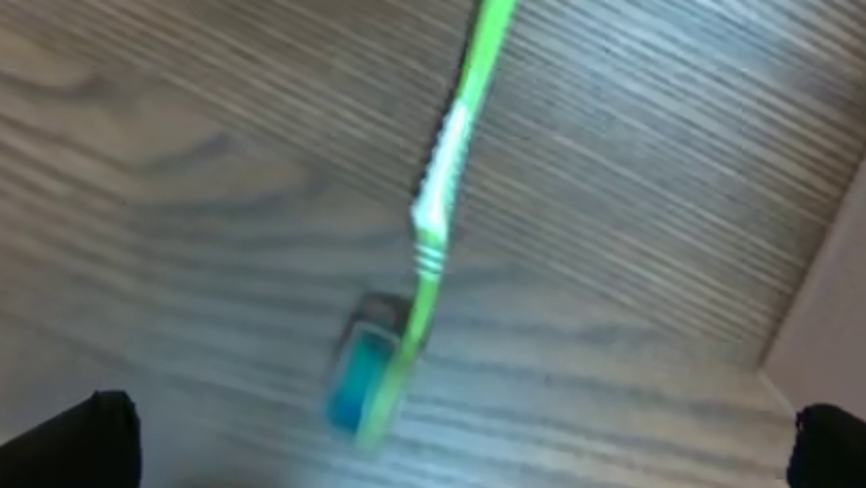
[request] In the approach direction, what's the distance between the fingertips and the green toothbrush?
(1) 20.1 centimetres
(2) 13.9 centimetres
(3) 29.0 centimetres
(4) 9.6 centimetres
[reply] 4
[request] distance left right from fingers to the green toothbrush?
(1) 2.7 centimetres to the left
(2) 2.7 centimetres to the right
[reply] 1
